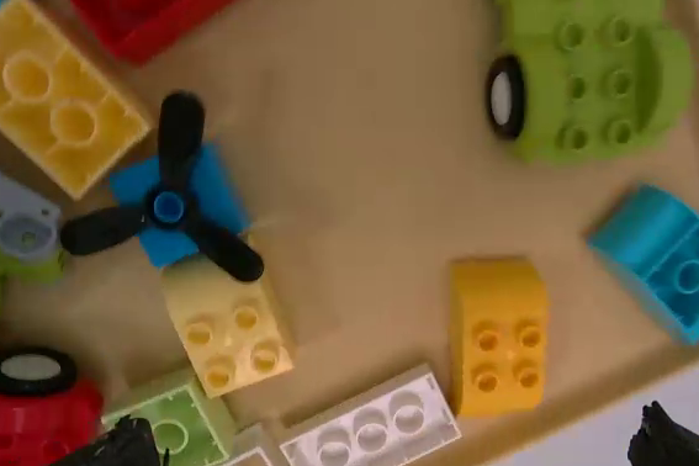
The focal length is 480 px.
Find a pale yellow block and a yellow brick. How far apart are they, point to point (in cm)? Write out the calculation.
Pale yellow block: pixel (226, 321), depth ~ 16.6 cm
Yellow brick: pixel (46, 96), depth ~ 14.3 cm
Offset across the image ~ 8.4 cm
Depth offset = 16.6 - 14.3 = 2.3 cm
Total distance = sqrt(offset across the image**2 + depth offset**2) = sqrt(8.4**2 + 2.3**2) = 8.7 cm
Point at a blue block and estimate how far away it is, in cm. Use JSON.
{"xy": [656, 244], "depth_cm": 17.9}
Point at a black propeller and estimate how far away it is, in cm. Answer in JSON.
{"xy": [169, 207], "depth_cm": 15.1}
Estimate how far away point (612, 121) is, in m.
0.163
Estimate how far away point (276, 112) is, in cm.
17.1
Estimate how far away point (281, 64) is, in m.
0.168
